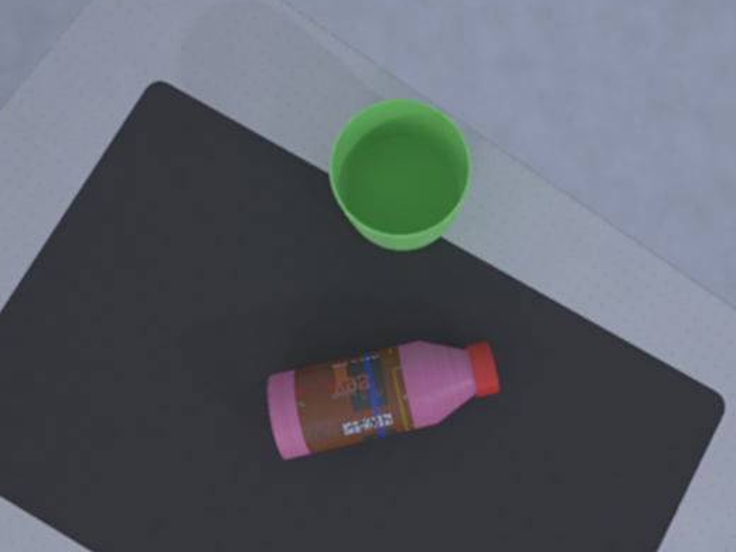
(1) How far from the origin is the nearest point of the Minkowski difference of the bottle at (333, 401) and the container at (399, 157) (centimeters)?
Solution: 5.7
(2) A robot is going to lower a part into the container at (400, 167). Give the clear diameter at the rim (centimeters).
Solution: 7.5
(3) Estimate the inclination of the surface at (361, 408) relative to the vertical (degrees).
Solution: 80
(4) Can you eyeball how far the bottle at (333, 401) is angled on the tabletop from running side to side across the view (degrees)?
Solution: 12
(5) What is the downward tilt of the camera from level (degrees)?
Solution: 85
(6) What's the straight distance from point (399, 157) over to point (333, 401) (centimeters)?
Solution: 16.0
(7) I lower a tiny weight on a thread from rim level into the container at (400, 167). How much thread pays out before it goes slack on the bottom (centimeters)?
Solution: 7.4
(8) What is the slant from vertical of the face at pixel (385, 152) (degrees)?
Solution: 90
